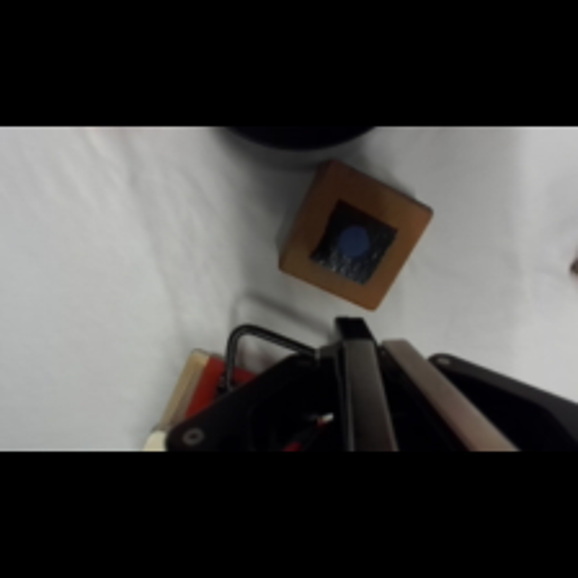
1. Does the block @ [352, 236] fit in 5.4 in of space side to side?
yes
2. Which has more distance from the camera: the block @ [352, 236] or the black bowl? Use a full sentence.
Given the black bowl and the block @ [352, 236], the farther one from the lens is the block.
